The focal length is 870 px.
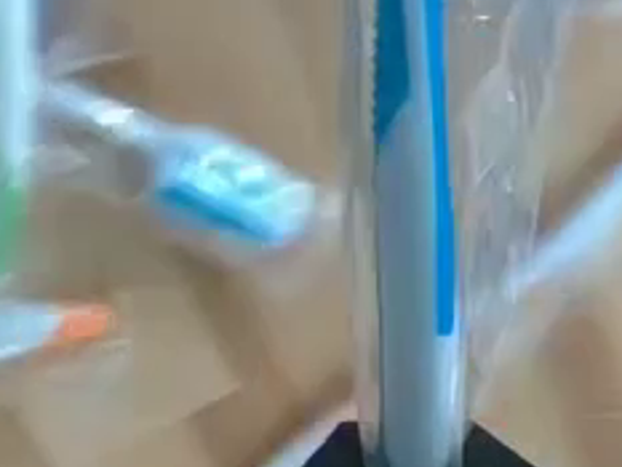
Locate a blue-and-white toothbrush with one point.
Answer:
(401,246)

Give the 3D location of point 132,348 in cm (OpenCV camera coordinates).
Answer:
(-3.8, 2.5, 18.6)

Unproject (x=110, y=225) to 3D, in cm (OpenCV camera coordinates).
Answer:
(-4.1, -0.1, 18.1)

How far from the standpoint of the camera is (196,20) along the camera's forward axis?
0.179 meters

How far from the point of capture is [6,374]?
182 mm

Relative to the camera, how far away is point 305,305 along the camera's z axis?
0.192 m

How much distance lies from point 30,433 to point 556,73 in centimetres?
13.9

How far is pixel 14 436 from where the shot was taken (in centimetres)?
18.5

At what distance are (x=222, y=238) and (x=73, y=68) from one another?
45 mm

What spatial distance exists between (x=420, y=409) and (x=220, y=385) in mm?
107

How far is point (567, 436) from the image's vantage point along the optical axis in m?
0.211

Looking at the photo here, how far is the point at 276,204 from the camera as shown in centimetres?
18.5

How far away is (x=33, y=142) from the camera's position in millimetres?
175

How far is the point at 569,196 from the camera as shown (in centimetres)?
19.9

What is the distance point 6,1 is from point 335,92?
6.6cm
